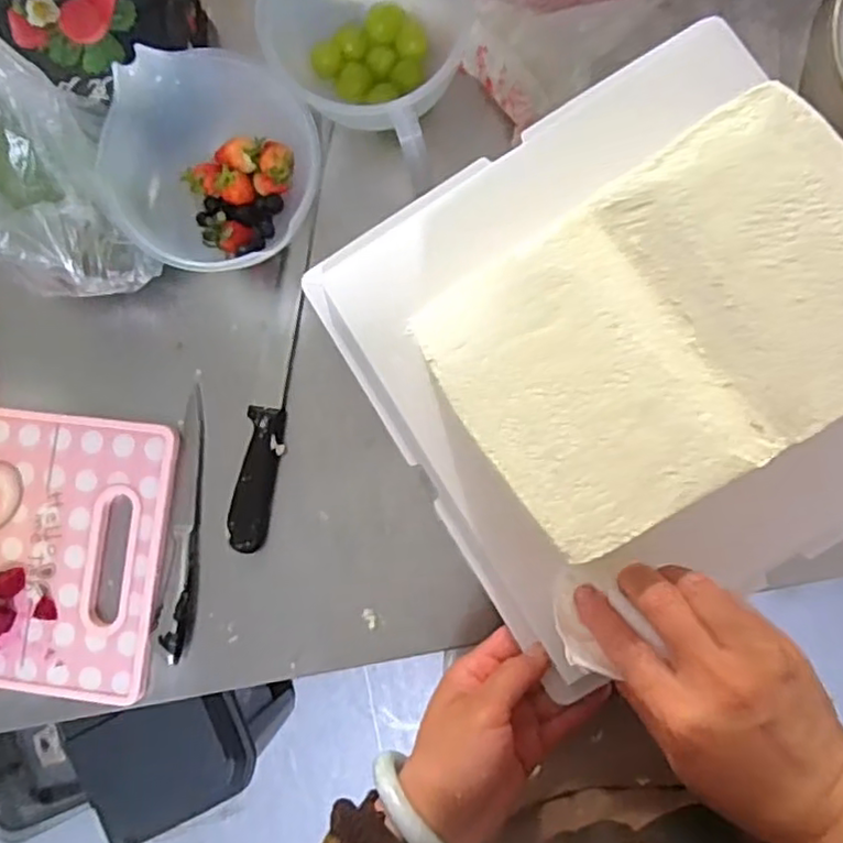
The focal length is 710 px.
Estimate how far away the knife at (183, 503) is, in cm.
57.5
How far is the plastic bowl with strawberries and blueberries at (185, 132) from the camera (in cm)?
54.7
